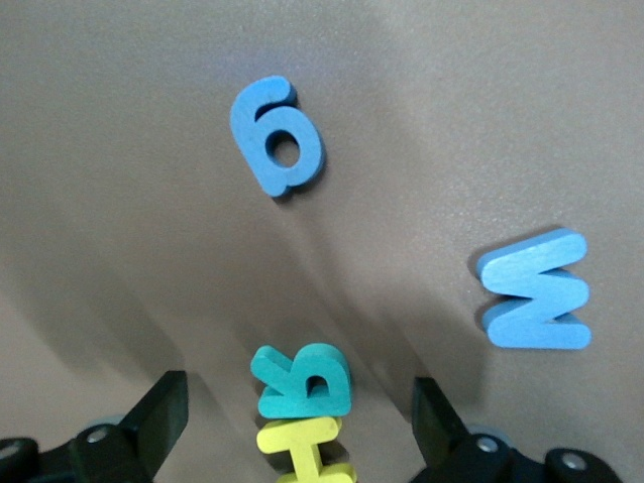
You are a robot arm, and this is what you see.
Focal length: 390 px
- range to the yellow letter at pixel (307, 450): 14 centimetres.
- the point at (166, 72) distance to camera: 13 centimetres.
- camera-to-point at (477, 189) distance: 12 centimetres.
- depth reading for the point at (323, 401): 14 centimetres.
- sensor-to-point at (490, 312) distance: 13 centimetres.
